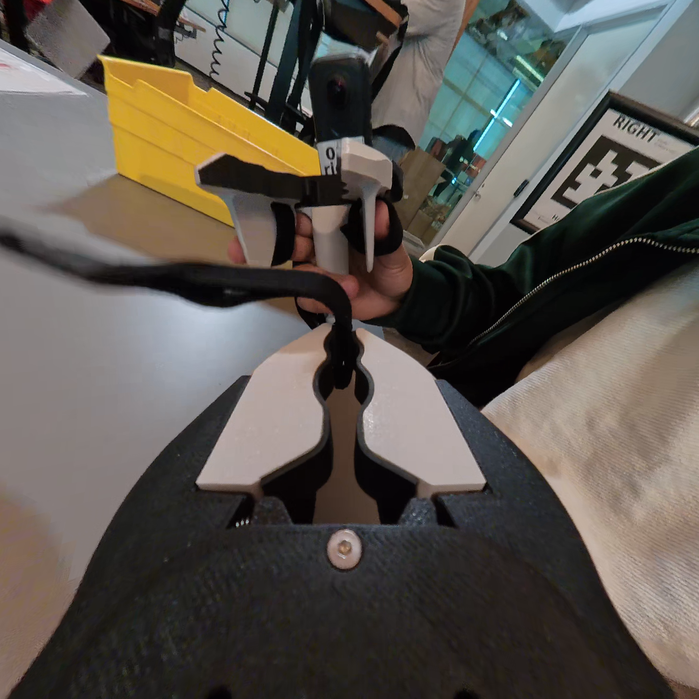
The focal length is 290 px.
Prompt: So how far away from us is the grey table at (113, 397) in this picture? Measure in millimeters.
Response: approximately 169 mm

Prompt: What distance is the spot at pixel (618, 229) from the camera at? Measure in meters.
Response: approximately 0.262 m

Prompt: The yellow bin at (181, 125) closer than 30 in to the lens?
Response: yes

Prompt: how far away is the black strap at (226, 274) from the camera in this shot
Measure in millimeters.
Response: approximately 100 mm

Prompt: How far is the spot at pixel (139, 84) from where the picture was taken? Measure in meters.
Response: approximately 0.281 m

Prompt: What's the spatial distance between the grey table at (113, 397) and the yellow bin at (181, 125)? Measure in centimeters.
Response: approximately 29.5 cm

